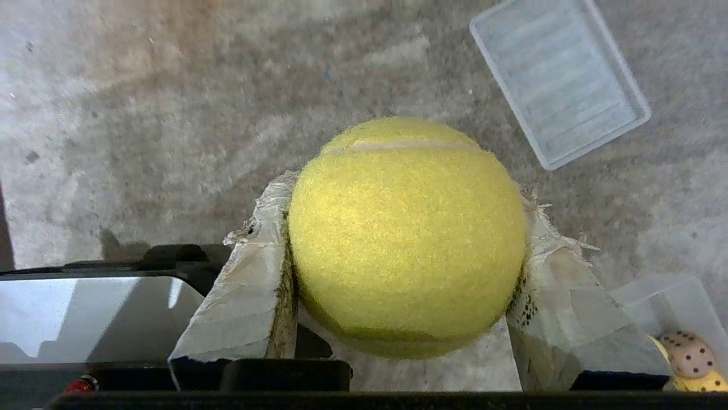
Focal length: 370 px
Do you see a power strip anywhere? No.
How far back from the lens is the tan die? About 522 mm.
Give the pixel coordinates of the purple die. I don't see the purple die anywhere in the frame.
